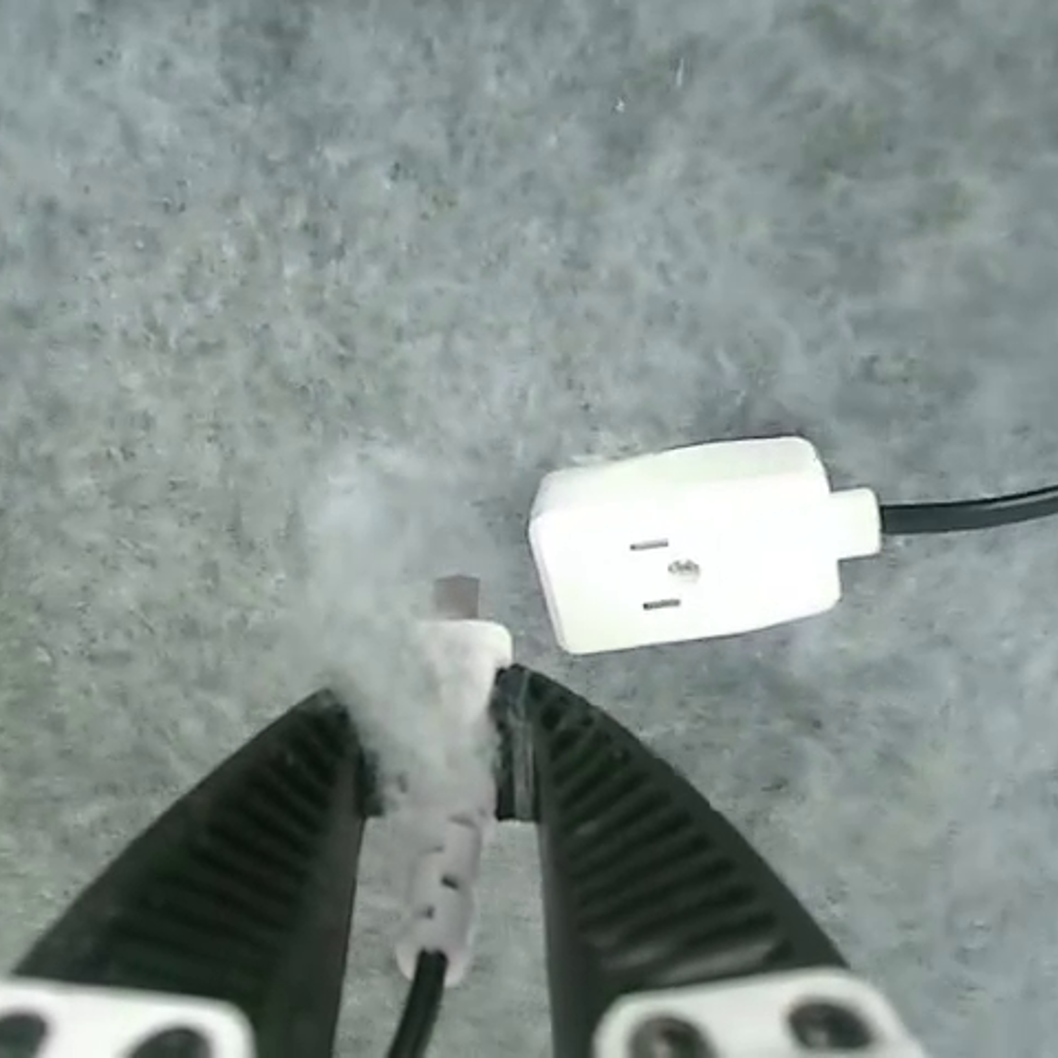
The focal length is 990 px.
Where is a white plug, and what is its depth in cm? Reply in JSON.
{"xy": [702, 541], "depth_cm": 16.5}
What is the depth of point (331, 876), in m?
0.103
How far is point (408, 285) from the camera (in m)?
0.168
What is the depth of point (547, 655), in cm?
20.0
